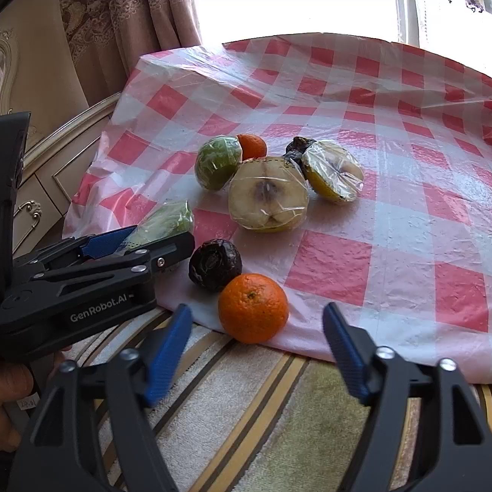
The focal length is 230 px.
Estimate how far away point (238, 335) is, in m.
0.12
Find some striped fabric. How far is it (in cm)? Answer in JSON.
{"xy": [259, 416], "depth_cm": 9.5}
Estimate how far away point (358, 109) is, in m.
0.37
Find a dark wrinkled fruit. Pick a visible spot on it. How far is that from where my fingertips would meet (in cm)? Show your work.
Where the fingertips would meet: pixel (259, 313), depth: about 12.9 cm
Dark wrinkled fruit: pixel (215, 269), depth: about 15.0 cm
Forward = object depth - fingertip depth = 15.0 - 12.9 = 2.1 cm
Right of the fingertips: about -2.8 cm
Down from the fingertips: about -2.4 cm
Straight-line distance = sqrt(forward^2 + right^2 + down^2) = sqrt(2.1^2 + (-2.8)^2 + (-2.4)^2) = 4.2 cm
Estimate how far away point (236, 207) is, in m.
0.18
